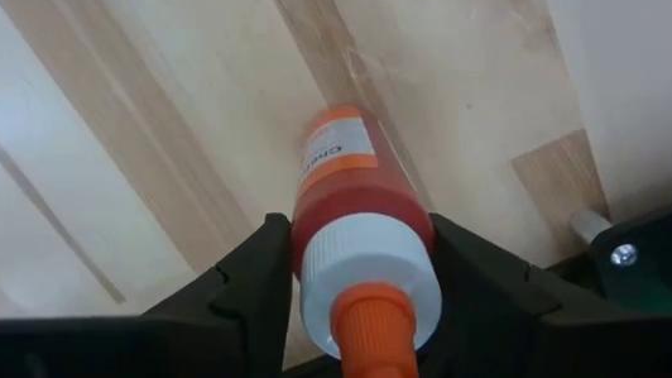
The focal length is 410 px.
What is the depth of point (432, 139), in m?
0.165
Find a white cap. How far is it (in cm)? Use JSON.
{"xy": [365, 248], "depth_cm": 7.5}
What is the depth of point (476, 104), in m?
0.160
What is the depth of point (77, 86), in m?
0.160
